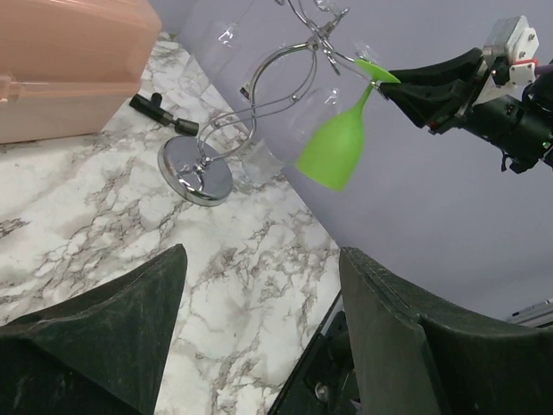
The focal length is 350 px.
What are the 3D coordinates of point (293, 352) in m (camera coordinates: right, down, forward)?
(0.027, 0.239, 0.569)

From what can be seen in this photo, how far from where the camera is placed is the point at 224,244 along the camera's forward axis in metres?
0.599

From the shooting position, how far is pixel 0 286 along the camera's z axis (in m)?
0.353

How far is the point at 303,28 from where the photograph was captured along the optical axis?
0.765m

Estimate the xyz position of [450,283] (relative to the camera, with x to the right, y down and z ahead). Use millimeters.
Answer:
(402, 175, 793)

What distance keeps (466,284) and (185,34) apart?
3.006 feet

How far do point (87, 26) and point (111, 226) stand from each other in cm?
24.2

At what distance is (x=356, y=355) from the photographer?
119 mm

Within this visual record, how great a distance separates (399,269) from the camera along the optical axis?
32.99 inches

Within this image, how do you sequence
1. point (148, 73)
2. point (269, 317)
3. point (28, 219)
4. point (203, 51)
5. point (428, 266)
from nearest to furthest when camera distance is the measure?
point (28, 219) → point (269, 317) → point (148, 73) → point (428, 266) → point (203, 51)

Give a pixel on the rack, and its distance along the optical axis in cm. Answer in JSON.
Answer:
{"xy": [196, 170], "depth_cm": 62.4}

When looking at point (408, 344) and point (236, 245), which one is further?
point (236, 245)

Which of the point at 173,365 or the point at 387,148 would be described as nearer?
the point at 173,365

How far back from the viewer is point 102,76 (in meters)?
0.430

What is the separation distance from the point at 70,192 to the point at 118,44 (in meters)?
0.199

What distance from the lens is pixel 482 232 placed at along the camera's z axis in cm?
72.7

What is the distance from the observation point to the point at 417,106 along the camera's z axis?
43.9cm

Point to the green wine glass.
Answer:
(334, 151)

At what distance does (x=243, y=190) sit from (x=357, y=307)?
0.616m
